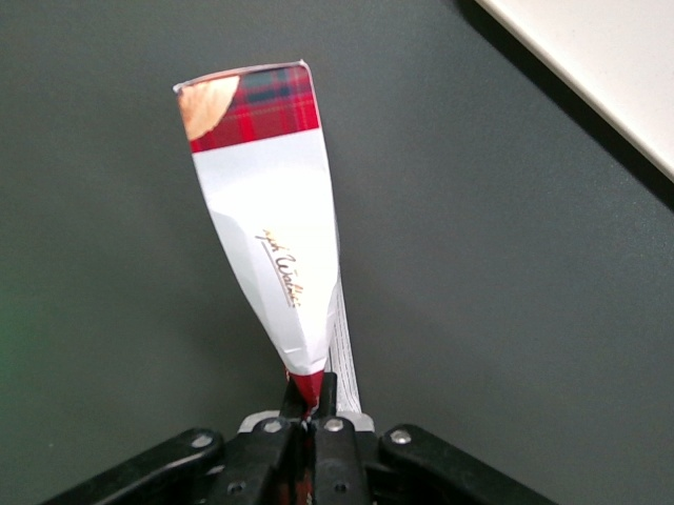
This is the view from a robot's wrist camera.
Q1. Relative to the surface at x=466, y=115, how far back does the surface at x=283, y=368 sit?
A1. 3.5cm

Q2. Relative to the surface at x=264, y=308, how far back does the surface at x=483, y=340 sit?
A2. 8.7cm

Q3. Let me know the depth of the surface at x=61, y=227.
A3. 20.9cm

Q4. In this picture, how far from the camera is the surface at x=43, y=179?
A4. 20.2cm

